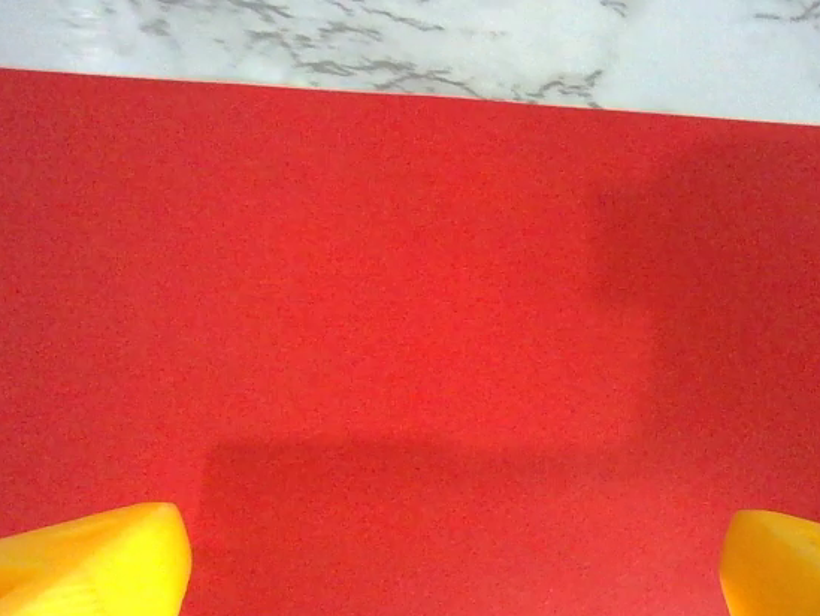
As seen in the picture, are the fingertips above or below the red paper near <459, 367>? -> Below.
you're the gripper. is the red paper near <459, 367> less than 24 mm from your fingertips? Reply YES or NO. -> NO.
